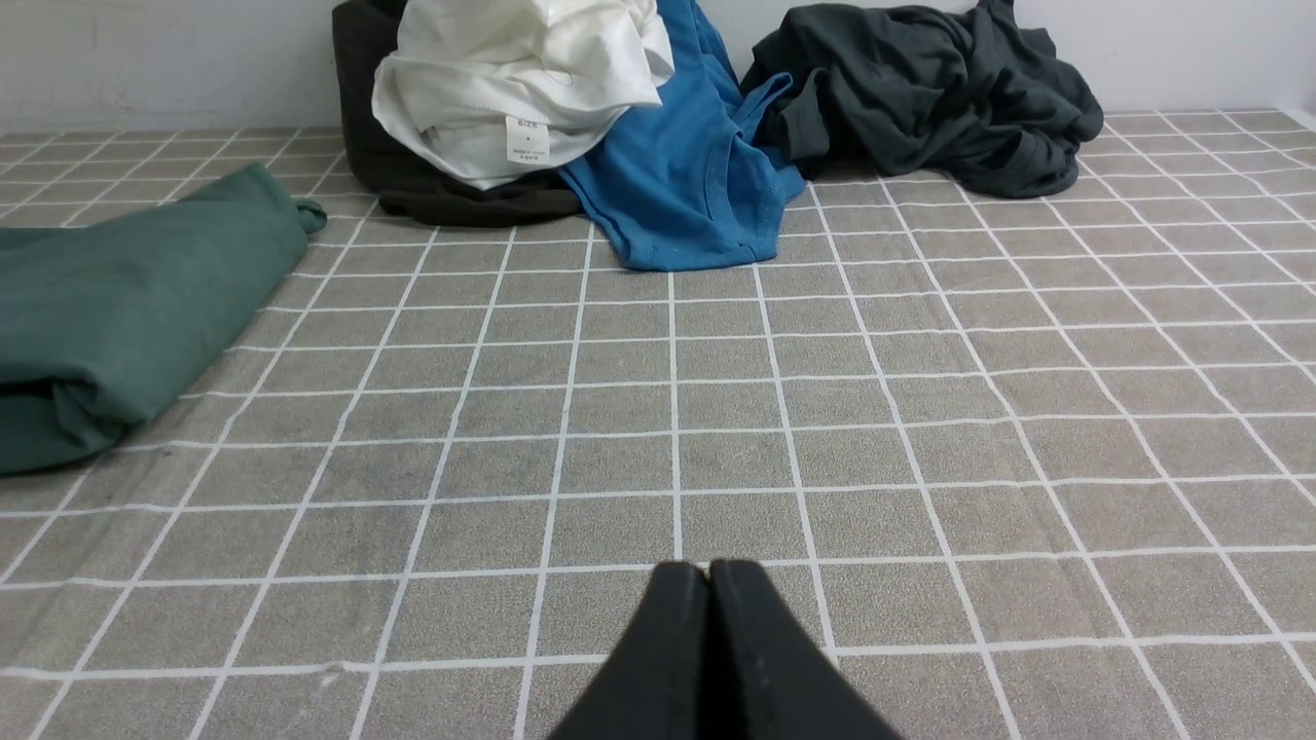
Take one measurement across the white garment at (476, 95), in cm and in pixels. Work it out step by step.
Real span: about 18.8 cm
Edge pixels: (373, 95), (657, 95)
Span in pixels = 657 - 373 = 284 px
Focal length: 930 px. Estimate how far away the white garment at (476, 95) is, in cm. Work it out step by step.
Depth = focal length * real span / span in pixels = 930 * 18.8 / 284 = 61.6 cm
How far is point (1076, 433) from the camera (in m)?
0.41
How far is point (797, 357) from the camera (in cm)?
47.1
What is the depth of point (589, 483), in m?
0.39
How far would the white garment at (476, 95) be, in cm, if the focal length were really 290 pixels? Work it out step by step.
Depth = focal length * real span / span in pixels = 290 * 18.8 / 284 = 19.2 cm
